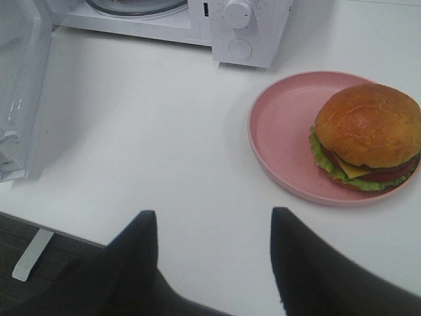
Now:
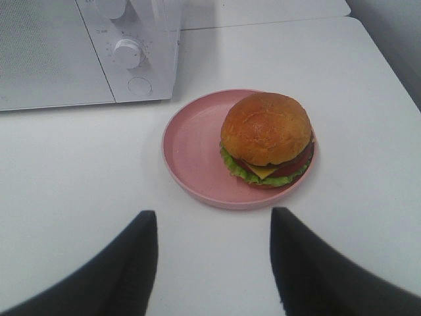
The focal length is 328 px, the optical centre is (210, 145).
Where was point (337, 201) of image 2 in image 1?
out of view
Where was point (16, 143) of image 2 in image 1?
[115, 79]
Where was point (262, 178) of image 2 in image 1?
[350, 177]
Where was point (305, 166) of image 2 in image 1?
[404, 177]
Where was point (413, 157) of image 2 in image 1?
out of view
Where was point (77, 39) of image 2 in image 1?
out of view
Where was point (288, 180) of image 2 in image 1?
[379, 188]
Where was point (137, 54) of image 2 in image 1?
[248, 15]
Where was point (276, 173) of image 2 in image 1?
[368, 176]
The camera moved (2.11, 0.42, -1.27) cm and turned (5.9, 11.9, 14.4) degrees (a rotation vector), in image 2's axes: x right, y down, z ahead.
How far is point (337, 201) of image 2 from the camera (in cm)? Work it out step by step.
Match in image 1: out of view, so can't triangulate
Estimated depth ≈ 39.8 cm
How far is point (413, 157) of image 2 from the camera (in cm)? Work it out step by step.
Match in image 1: out of view, so can't triangulate
Estimated depth ≈ 43.4 cm
